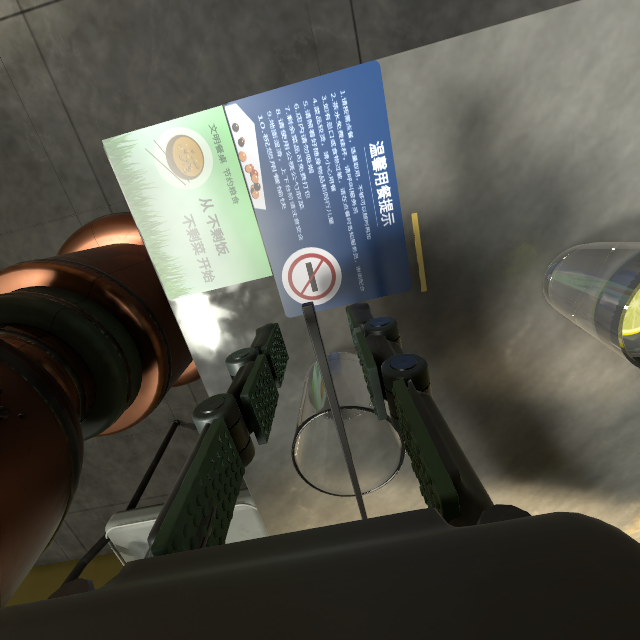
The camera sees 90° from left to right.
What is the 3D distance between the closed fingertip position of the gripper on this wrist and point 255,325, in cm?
13.2

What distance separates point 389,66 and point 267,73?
80.6 cm

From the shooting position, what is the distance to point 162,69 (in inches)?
33.13

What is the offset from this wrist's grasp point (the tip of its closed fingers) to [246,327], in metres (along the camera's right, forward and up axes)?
(-0.064, 0.120, 0.008)

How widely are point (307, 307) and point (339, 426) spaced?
84mm

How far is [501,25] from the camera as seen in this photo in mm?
213

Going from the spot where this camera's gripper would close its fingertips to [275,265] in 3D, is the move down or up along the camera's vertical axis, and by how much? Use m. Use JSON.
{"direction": "up", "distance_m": 0.061}

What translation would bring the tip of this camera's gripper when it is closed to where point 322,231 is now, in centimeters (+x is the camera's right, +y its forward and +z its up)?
(0.4, 9.0, 8.7)

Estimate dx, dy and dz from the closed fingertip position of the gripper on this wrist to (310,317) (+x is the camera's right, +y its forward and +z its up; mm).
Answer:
(-3, 11, 16)

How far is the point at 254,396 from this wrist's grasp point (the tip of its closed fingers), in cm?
5.5

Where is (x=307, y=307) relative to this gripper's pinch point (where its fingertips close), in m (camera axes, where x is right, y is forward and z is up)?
(-0.005, 0.009, 0.022)

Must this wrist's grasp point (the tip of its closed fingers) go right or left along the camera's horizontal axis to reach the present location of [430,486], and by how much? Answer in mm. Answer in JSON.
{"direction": "right", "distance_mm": 27}

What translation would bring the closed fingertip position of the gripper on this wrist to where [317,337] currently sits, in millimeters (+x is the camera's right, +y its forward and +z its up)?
(1, 16, 5)

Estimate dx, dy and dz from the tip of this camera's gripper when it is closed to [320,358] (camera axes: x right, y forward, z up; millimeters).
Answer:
(2, 21, -8)

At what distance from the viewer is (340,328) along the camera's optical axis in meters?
0.290

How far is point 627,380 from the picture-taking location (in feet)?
1.011

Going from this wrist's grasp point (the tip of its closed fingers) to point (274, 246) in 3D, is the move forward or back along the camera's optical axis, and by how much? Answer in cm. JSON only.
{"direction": "forward", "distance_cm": 9.4}

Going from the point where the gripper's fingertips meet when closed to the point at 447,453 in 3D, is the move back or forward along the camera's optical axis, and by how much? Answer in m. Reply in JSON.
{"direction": "back", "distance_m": 0.097}

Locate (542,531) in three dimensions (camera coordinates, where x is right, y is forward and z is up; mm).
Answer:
(26, 37, -25)
